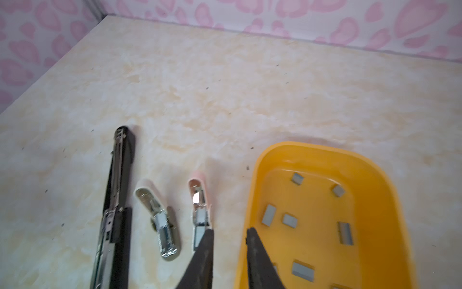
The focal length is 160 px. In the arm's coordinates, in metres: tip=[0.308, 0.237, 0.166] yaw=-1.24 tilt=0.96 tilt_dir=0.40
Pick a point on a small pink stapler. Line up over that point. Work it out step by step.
Small pink stapler: pixel (198, 200)
Going straight down, the gripper lands at: (238, 236)
Gap right in the picture ≈ -0.052 m
Gap up in the picture ≈ 0.042 m
Picture right, in the arm's axes = (cos(yaw), sin(yaw)) = (cos(-1.24), sin(-1.24)) = (0.325, -0.946)
Picture up, in the arm's axes = (-sin(yaw), cos(yaw)) = (0.946, 0.325)
Move = gap right × picture right + gap up × picture up = -0.052 × (0.325, -0.946) + 0.042 × (0.946, 0.325) = (0.023, 0.063) m
Target = tip + move = (0.308, 0.237) + (0.023, 0.063) = (0.331, 0.300) m
Distance to move = √(0.023² + 0.063²) = 0.067 m
Already lined up (within 0.02 m)? 0.067 ≥ 0.02, so no
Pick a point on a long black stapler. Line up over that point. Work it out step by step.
Long black stapler: pixel (117, 187)
Going straight down, the gripper lands at: (238, 236)
Gap right in the picture ≈ -0.187 m
Gap up in the picture ≈ 0.066 m
Picture right, in the arm's axes = (cos(yaw), sin(yaw)) = (cos(-1.24), sin(-1.24)) = (0.325, -0.946)
Picture up, in the arm's axes = (-sin(yaw), cos(yaw)) = (0.946, 0.325)
Move = gap right × picture right + gap up × picture up = -0.187 × (0.325, -0.946) + 0.066 × (0.946, 0.325) = (0.002, 0.198) m
Target = tip + move = (0.308, 0.237) + (0.002, 0.198) = (0.310, 0.435) m
Distance to move = √(0.002² + 0.198²) = 0.198 m
Already lined up (within 0.02 m)? 0.198 ≥ 0.02, so no
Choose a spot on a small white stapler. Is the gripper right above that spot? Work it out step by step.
Small white stapler: pixel (157, 212)
Going straight down, the gripper lands at: (238, 236)
Gap right in the picture ≈ -0.112 m
Gap up in the picture ≈ 0.029 m
Picture right, in the arm's axes = (cos(yaw), sin(yaw)) = (cos(-1.24), sin(-1.24)) = (0.325, -0.946)
Picture up, in the arm's axes = (-sin(yaw), cos(yaw)) = (0.946, 0.325)
Move = gap right × picture right + gap up × picture up = -0.112 × (0.325, -0.946) + 0.029 × (0.946, 0.325) = (-0.009, 0.115) m
Target = tip + move = (0.308, 0.237) + (-0.009, 0.115) = (0.299, 0.352) m
Distance to move = √((-0.009)² + 0.115²) = 0.115 m
Lined up (within 0.02 m)? 0.115 ≥ 0.02, so no
